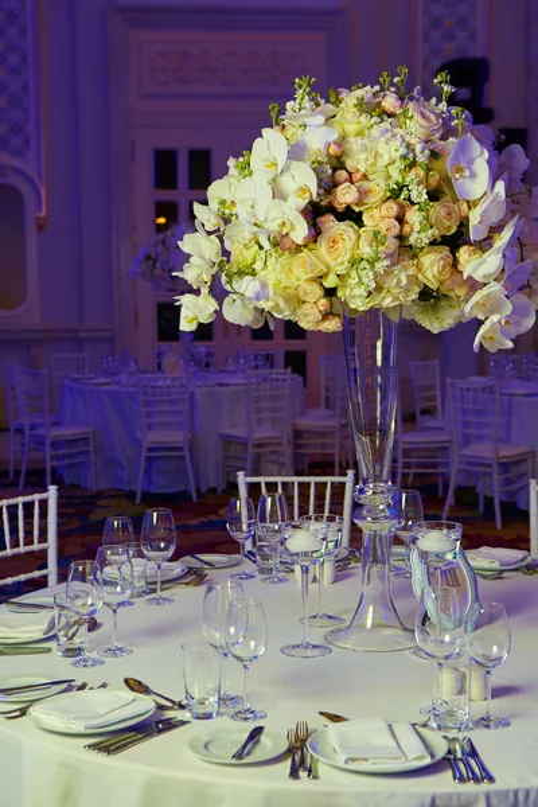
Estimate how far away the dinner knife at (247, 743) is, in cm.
163.0
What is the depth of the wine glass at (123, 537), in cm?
239.8
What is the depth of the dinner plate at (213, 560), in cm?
279.5
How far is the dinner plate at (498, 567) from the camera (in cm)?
268.8
